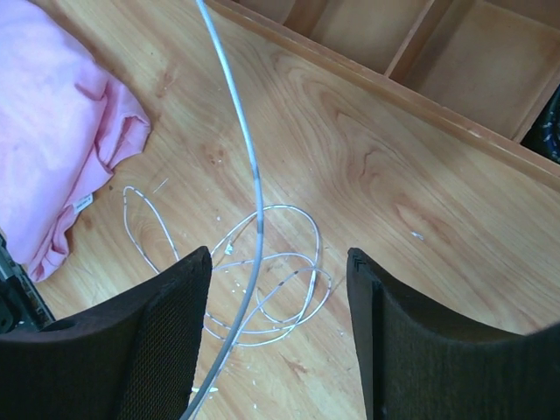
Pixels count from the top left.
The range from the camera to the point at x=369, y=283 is 4.1 in.
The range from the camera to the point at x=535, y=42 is 9.3 in.
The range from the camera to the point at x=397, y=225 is 11.0 in.
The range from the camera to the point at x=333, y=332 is 11.9 in.
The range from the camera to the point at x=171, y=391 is 3.9 in.
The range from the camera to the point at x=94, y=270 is 15.9 in.
